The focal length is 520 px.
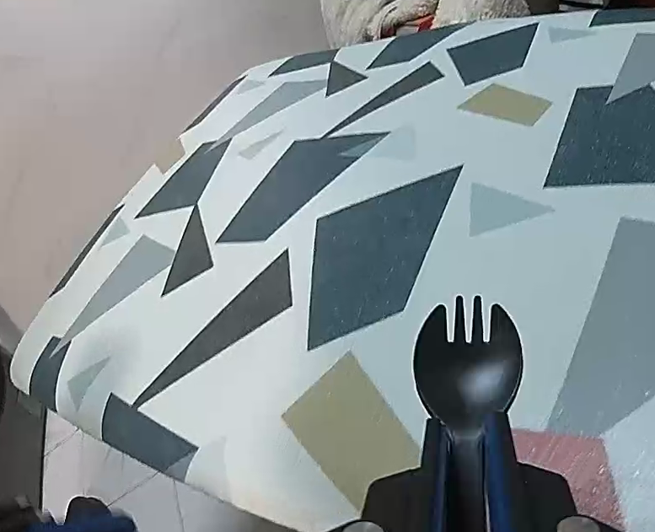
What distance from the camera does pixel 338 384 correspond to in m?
0.263

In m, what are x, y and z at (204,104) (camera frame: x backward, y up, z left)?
(-1.234, 0.396, 0.322)

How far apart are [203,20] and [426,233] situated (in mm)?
1047

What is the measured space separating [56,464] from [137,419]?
115.0cm

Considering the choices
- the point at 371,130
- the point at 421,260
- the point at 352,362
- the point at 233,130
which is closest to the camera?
the point at 352,362

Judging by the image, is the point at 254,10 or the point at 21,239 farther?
the point at 21,239

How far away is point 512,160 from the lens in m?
0.334

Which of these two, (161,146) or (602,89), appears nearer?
(602,89)

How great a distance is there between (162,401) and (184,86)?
104.4cm

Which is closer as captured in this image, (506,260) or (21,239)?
(506,260)

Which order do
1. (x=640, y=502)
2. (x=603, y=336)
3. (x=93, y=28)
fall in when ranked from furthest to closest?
(x=93, y=28)
(x=603, y=336)
(x=640, y=502)

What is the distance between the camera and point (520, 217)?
0.288 meters

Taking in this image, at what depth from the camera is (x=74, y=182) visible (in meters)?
1.227

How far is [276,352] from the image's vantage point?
0.303 meters

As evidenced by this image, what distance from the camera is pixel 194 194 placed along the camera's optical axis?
54.0 centimetres

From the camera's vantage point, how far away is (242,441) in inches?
10.53

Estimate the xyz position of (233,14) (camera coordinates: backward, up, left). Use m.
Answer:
(-1.130, 0.591, 0.255)

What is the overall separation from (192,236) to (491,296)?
0.302m

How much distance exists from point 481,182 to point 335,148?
172 millimetres

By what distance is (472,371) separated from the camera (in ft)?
0.434

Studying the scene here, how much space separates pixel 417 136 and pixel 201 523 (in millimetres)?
782

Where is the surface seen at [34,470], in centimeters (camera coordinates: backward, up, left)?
(-118.1, -51.1, 84.1)

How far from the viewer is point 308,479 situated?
0.759ft
